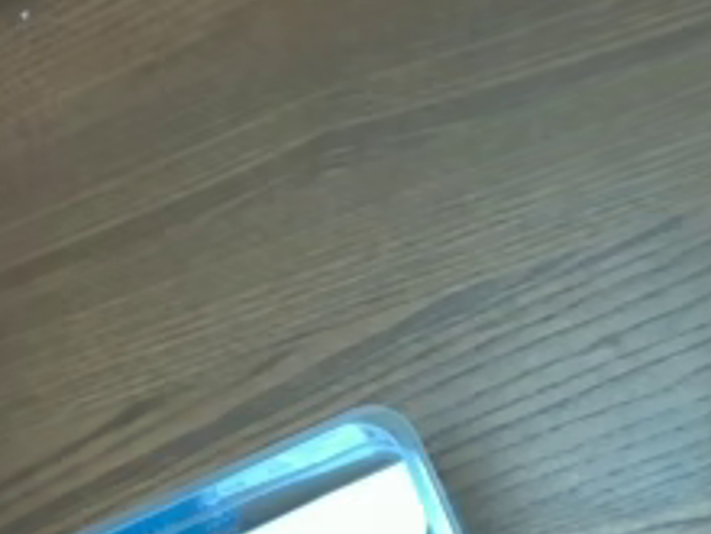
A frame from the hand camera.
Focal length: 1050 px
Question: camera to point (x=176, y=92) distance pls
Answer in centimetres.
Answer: About 57.0 centimetres.

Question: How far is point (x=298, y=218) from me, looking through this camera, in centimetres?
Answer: About 52.4 centimetres.

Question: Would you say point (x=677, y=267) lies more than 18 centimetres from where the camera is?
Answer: Yes.

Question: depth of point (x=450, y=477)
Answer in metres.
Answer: About 0.459 metres.

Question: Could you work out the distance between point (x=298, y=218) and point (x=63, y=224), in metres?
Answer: About 0.131 metres.

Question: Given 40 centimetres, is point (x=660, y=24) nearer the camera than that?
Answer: No.

